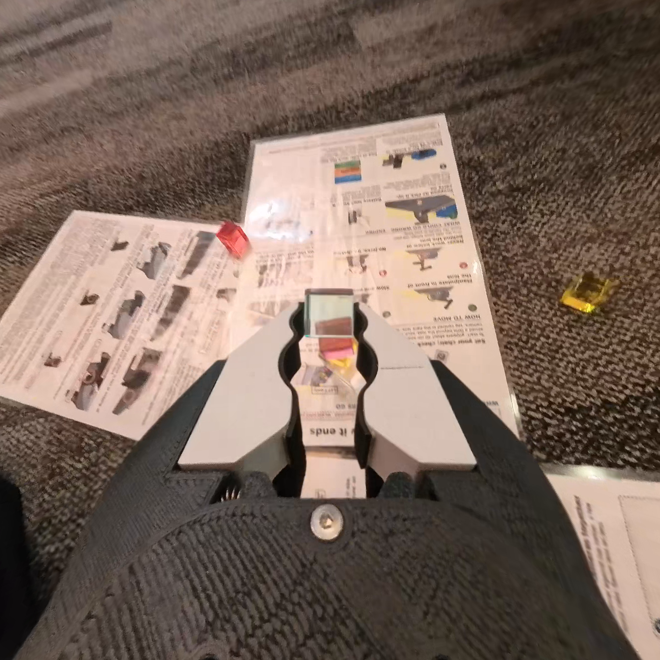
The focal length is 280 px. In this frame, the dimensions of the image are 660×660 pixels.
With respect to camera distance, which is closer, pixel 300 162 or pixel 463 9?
pixel 300 162

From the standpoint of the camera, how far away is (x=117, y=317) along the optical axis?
0.356m

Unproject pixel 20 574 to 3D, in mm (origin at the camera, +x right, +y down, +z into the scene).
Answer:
(-287, 227, 257)

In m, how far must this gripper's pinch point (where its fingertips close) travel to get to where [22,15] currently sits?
1.365

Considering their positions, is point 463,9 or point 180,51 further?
point 180,51

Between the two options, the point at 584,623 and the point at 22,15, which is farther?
the point at 22,15

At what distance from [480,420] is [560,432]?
0.779 feet

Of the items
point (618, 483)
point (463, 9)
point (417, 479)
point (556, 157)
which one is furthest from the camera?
point (463, 9)

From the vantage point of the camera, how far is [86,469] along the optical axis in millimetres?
292

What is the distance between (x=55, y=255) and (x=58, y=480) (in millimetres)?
320

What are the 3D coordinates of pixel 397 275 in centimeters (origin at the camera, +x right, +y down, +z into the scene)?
(7.7, -6.3, 31.6)

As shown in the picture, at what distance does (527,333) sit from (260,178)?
393mm

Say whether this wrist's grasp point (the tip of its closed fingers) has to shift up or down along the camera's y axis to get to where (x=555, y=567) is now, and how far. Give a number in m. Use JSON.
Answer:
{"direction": "down", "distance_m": 0.054}

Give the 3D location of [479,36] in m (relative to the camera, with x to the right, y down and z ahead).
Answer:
(0.237, -0.466, 0.440)

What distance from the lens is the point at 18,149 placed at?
0.535 m

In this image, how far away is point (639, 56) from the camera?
0.374m

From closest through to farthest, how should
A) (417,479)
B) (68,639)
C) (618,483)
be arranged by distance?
(68,639) < (417,479) < (618,483)

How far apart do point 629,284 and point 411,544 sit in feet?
1.210

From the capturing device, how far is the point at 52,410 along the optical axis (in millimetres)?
322

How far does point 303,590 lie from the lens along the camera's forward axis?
42 millimetres

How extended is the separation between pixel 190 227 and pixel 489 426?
43.4 centimetres

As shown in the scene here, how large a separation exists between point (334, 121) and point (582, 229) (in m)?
0.361

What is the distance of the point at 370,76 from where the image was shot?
44.7 centimetres

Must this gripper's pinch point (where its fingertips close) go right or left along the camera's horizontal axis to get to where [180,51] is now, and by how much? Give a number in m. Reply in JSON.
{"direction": "left", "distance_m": 0.308}

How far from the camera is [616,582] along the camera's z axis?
20.0cm

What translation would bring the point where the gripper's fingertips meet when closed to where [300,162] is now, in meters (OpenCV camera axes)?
(-0.042, -0.231, 0.250)

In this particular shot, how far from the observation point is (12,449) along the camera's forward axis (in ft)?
1.027
